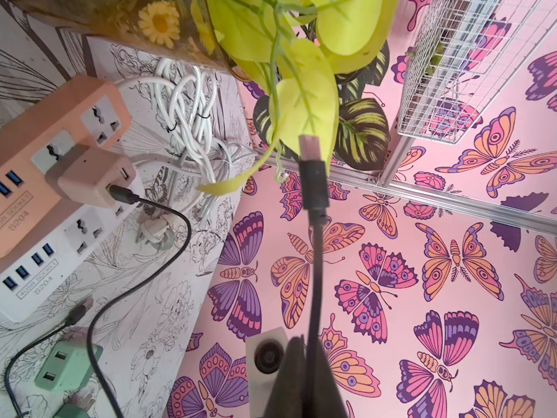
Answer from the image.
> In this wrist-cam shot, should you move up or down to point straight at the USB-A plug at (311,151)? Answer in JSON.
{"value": "up"}
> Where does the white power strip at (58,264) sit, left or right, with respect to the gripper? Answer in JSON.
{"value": "left"}
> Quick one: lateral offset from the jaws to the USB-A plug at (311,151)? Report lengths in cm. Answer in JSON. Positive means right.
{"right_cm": 0.1}
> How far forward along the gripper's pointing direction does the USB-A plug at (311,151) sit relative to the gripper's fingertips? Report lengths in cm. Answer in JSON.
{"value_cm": 1.6}
